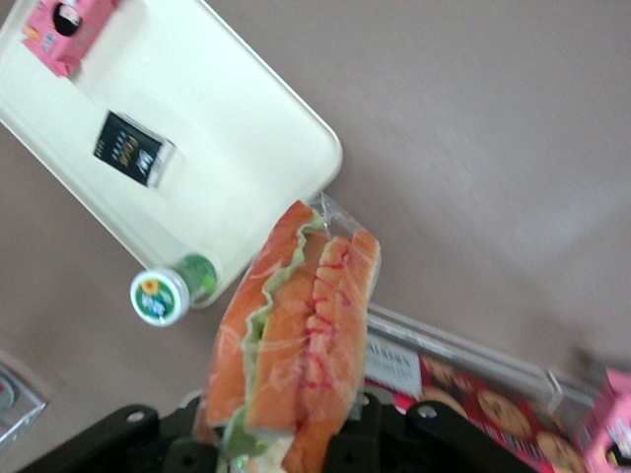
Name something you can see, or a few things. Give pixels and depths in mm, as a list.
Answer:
- tray [247,168]: 411 mm
- red biscuit box [473,395]: 358 mm
- sandwich [297,326]: 113 mm

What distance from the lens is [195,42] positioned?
39.4cm

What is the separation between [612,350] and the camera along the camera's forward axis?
38.1cm

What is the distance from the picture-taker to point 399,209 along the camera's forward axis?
39.3 centimetres

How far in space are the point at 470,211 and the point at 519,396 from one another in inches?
7.78

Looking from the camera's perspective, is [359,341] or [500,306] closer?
[359,341]

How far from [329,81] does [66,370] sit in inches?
20.14

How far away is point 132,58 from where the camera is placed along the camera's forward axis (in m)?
0.41

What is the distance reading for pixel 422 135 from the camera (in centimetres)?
37.4

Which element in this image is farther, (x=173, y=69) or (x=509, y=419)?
(x=173, y=69)

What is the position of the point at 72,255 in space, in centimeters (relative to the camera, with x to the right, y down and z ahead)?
(-31.4, 2.4, 47.7)

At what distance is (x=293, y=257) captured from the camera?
0.14m

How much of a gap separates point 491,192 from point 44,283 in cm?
55.4

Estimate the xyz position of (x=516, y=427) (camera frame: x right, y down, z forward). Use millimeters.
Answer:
(173, 168, 332)

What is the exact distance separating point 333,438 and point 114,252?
0.46 metres

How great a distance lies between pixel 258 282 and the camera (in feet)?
0.43

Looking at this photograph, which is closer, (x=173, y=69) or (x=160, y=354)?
(x=173, y=69)

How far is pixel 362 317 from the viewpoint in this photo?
0.13 metres
